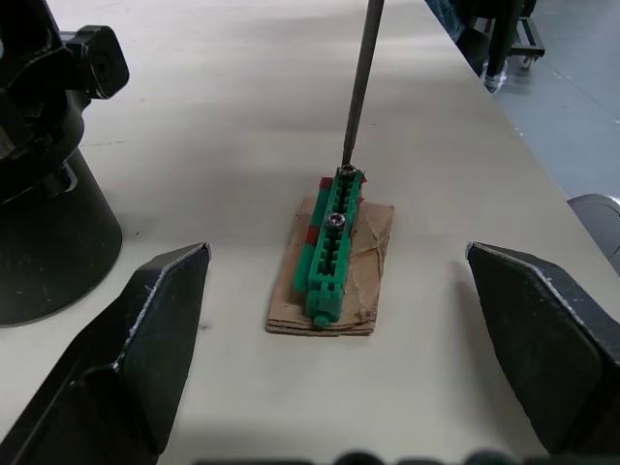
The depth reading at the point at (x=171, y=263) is eight centimetres.
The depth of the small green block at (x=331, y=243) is ten centimetres.
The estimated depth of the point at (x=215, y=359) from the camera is nine centimetres.
